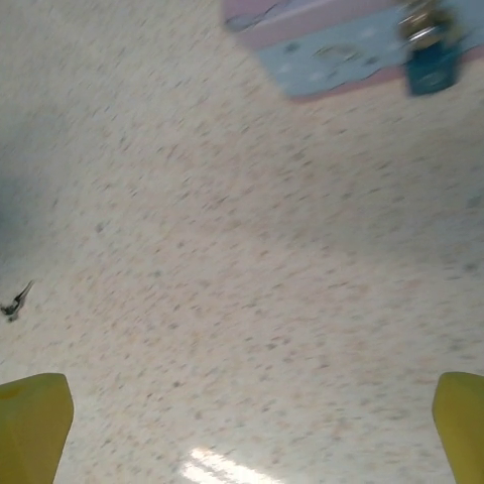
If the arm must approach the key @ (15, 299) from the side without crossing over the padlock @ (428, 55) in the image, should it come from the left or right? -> left
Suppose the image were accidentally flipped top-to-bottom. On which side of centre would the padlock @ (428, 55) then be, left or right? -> right
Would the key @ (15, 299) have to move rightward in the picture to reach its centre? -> yes
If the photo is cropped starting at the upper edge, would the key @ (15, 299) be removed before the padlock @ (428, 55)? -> no
